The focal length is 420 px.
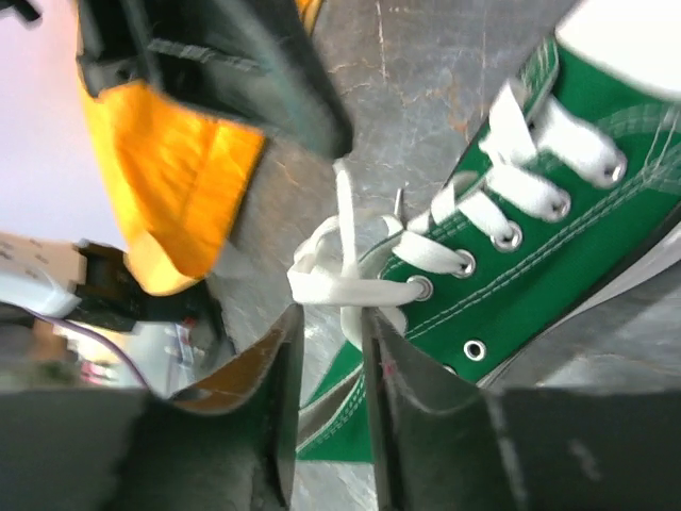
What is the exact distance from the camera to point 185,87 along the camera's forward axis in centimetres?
16.6

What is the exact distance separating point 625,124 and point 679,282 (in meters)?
0.062

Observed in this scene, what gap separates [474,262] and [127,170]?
36.8cm

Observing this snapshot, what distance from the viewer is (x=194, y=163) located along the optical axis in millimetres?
413

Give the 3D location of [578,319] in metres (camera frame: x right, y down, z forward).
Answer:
(0.095, 0.025, 0.164)

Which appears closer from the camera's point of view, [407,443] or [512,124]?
[407,443]

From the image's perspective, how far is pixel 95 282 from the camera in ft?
1.399

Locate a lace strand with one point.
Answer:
(343, 229)

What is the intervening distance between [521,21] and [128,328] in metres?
0.461

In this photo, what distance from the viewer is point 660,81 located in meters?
0.112

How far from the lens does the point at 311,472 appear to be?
0.300 meters

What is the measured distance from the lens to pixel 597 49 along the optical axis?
0.420 ft

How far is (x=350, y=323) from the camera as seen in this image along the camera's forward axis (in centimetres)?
15.9

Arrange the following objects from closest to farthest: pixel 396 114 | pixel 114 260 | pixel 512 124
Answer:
pixel 512 124, pixel 396 114, pixel 114 260

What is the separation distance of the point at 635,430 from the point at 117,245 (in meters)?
0.885

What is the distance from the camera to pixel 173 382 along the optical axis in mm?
572

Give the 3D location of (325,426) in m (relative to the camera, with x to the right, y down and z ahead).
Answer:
(-0.006, 0.076, 0.186)
